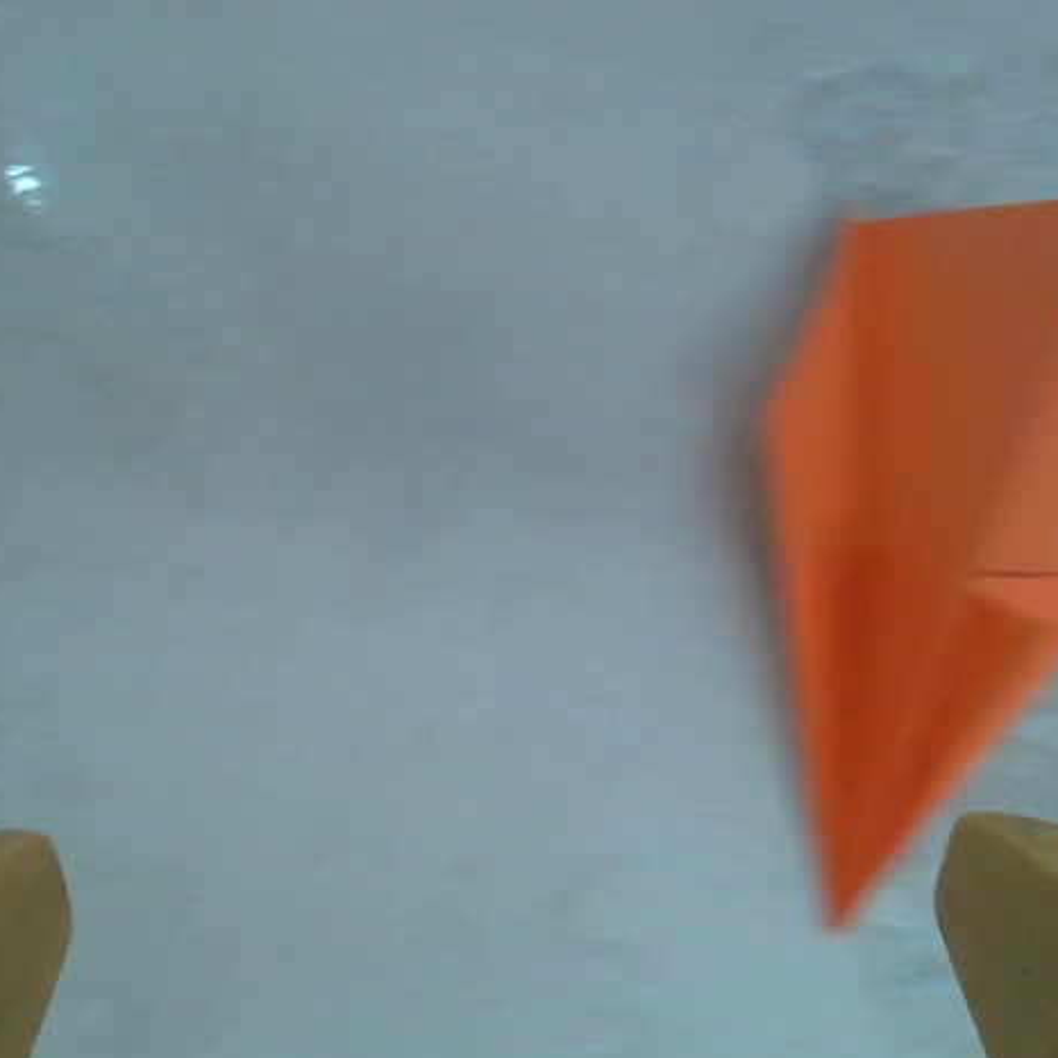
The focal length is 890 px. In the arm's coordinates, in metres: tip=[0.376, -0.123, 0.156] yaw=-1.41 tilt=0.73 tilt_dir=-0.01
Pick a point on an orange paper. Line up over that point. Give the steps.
Orange paper: at (952, 523)
Going straight down, the gripper lands at: (407, 814)
Offset right in the image: about 0.136 m
Offset up in the image: about 0.073 m
Image right, in the arm's axes = (cos(yaw), sin(yaw)) = (cos(-1.41), sin(-1.41)) = (0.160, -0.987)
Image up, in the arm's axes = (-sin(yaw), cos(yaw)) = (0.987, 0.160)
Move = offset right * image right + offset up * image up = 0.136 * (0.160, -0.987) + 0.073 * (0.987, 0.160) = (0.094, -0.123) m
Goal = tip + move = (0.376, -0.123) + (0.094, -0.123) = (0.470, -0.246) m
Distance to move = sqrt(0.094^2 + (-0.123)^2) = 0.155 m
Lined up already (within 0.02 m)? 0.155 >= 0.02, so no
